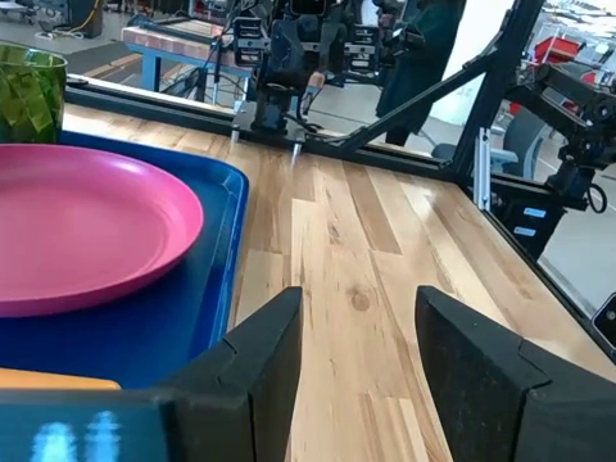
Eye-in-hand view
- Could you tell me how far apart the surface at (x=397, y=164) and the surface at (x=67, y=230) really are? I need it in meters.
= 0.557
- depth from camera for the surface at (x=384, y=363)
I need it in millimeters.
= 322
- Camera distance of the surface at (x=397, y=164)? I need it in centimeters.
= 76.3
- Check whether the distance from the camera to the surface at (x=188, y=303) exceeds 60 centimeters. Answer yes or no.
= no
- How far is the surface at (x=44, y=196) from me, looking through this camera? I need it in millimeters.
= 406
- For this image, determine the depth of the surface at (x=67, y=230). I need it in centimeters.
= 37.1
